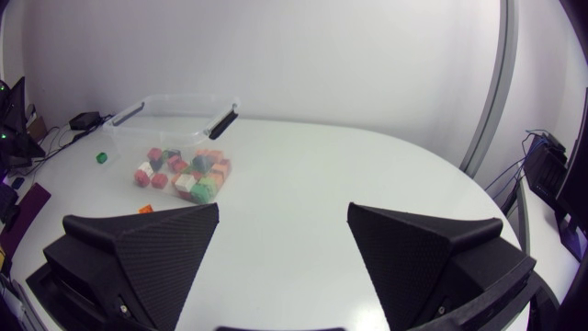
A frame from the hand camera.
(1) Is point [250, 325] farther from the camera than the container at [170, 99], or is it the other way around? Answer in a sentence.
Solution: The container at [170, 99] is further away.
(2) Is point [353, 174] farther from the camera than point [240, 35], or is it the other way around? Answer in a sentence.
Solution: Point [240, 35] is further away.
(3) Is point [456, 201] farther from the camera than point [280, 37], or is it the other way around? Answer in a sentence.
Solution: Point [280, 37] is further away.
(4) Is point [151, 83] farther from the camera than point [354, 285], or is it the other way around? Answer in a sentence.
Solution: Point [151, 83] is further away.
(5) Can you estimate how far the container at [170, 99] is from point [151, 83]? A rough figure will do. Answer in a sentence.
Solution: That's roughly 0.42 m.
